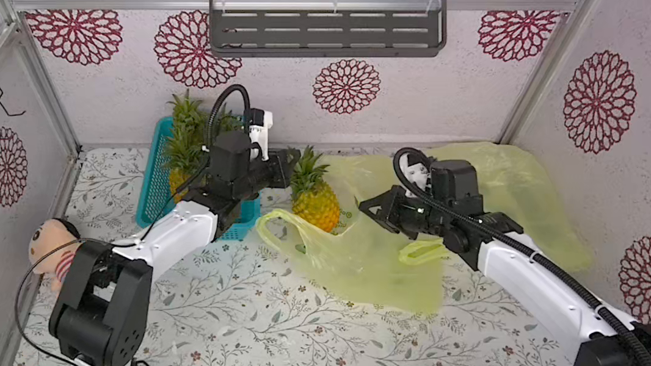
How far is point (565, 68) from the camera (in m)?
1.04
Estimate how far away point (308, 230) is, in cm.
83.8
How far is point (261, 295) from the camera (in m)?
0.97
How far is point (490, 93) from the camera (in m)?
1.16
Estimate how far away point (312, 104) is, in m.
1.19
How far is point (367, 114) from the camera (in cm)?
121.6
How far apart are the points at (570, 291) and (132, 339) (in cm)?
49.6
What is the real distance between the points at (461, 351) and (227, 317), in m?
0.47
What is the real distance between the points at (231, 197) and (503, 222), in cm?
39.8
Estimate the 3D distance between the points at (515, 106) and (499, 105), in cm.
3.8
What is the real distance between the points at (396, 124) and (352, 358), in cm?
65.6
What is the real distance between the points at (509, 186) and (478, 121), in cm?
21.1
